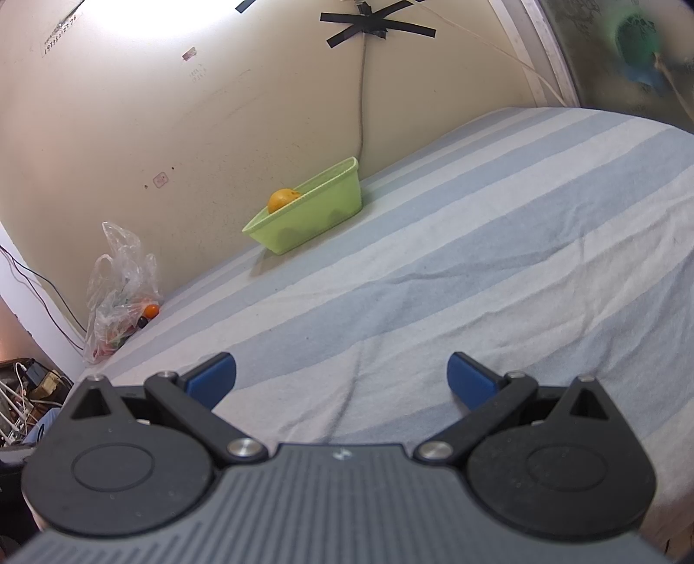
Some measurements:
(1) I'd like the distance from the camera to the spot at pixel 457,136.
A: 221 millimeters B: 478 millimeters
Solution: B
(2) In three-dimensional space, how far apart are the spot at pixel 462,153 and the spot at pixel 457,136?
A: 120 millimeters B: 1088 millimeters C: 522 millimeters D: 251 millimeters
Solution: A
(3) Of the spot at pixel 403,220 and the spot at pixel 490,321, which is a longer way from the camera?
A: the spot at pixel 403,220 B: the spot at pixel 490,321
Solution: A
